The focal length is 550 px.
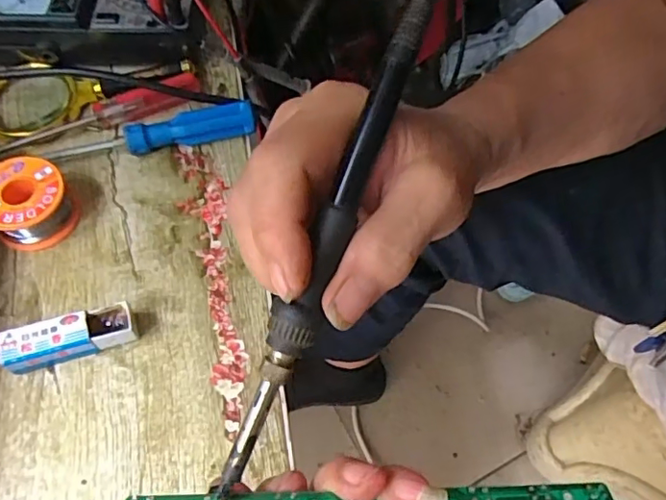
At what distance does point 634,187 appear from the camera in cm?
38.4

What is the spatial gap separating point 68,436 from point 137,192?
16.6 centimetres

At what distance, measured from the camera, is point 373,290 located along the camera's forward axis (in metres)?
0.207

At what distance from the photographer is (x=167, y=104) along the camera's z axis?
41.7 cm

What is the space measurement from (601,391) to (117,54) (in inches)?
25.15

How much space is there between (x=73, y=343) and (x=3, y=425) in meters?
0.060

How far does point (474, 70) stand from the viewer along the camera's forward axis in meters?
0.979

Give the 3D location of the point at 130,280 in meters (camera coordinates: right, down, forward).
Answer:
(-0.130, 0.020, 0.354)

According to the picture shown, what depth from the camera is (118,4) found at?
0.428 metres

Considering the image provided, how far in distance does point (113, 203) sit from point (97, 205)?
11 mm

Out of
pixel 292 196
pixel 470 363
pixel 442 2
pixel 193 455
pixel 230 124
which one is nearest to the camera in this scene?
pixel 292 196

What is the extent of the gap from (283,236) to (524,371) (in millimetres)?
737

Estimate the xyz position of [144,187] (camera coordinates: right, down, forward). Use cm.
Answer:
(-13.2, -4.3, 39.1)

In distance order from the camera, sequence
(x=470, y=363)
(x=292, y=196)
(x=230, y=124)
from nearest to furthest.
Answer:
(x=292, y=196), (x=230, y=124), (x=470, y=363)

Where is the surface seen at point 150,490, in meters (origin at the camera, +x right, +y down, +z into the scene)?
(-0.099, 0.131, 0.293)

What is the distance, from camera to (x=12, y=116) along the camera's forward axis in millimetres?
422

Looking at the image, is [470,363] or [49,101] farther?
[470,363]

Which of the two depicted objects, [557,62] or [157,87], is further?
[157,87]

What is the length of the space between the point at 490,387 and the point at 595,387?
0.539 feet

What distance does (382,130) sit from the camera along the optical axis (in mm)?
213

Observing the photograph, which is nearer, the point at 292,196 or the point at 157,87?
the point at 292,196

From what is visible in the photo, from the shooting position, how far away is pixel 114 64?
446 mm

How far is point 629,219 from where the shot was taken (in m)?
0.395
